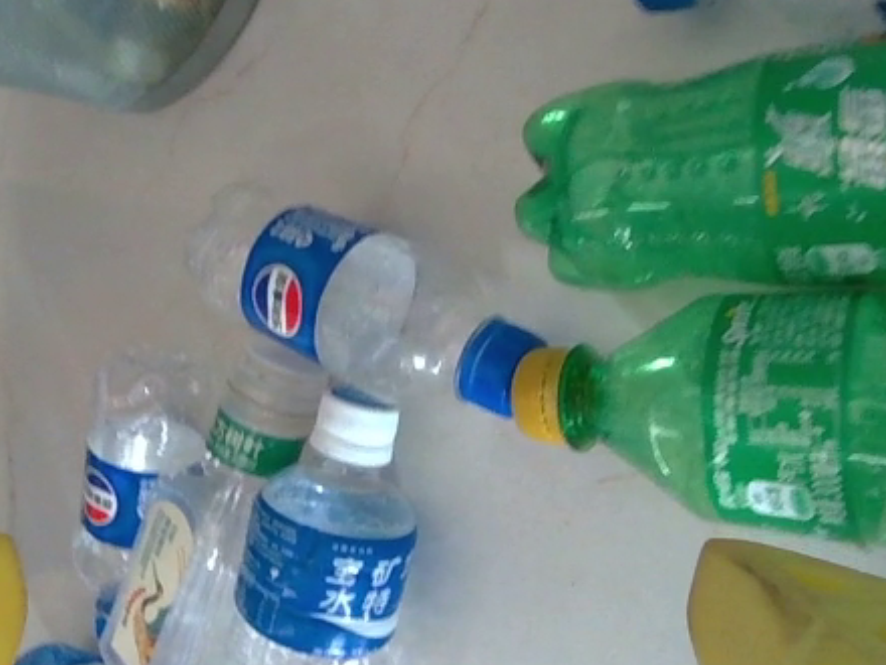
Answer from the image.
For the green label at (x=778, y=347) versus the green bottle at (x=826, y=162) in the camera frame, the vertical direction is down.
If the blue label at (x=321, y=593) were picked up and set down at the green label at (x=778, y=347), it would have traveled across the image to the right.
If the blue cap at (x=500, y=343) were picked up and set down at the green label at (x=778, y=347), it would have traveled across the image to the right.
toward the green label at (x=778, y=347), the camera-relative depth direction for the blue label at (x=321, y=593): closer
